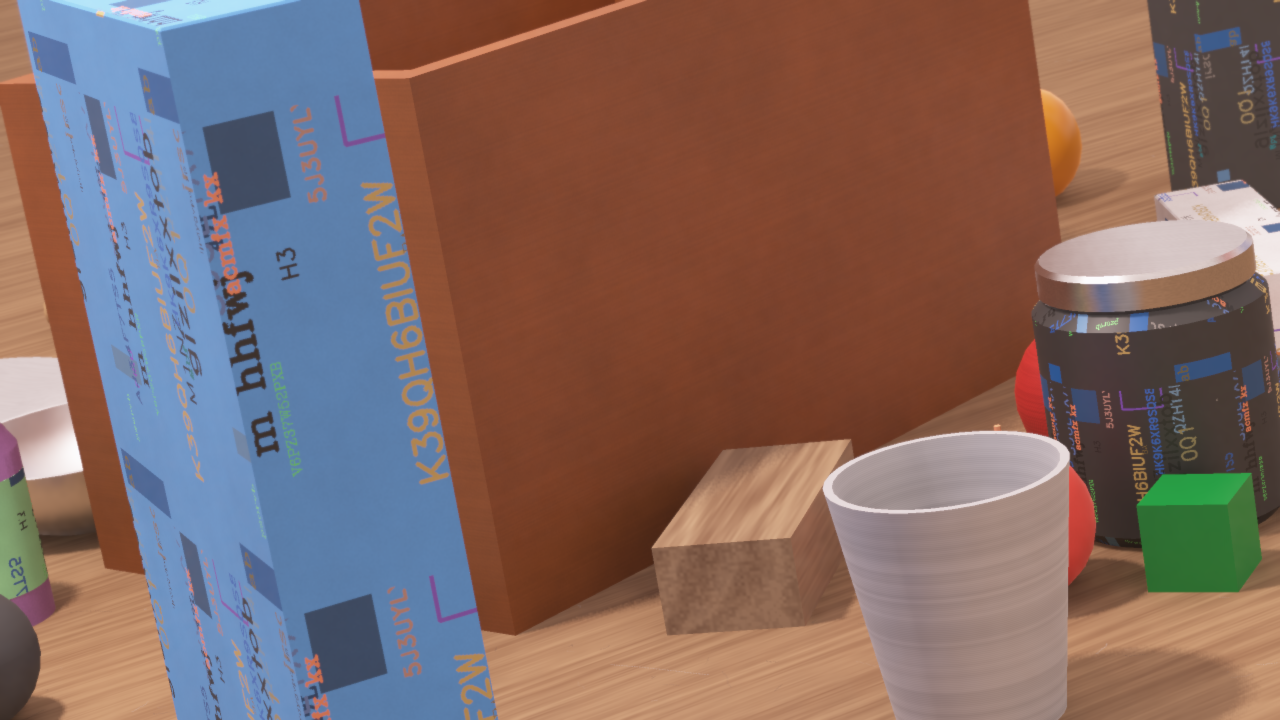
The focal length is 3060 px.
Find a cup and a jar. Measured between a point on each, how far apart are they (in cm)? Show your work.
Cup: pixel (962, 571), depth ≈ 97.3 cm
Jar: pixel (1158, 363), depth ≈ 112.5 cm
Offset across the image ≈ 11.0 cm
Depth offset = 112.5 - 97.3 = 15.2 cm
Straight-line distance = √(offset across the image² + depth offset²) = √(11.0² + 15.2²) = 18.8 cm
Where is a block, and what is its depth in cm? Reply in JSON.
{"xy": [752, 541], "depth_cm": 113.0}
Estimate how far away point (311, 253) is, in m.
0.82
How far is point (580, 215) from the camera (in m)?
1.19
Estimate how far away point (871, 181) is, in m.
1.32
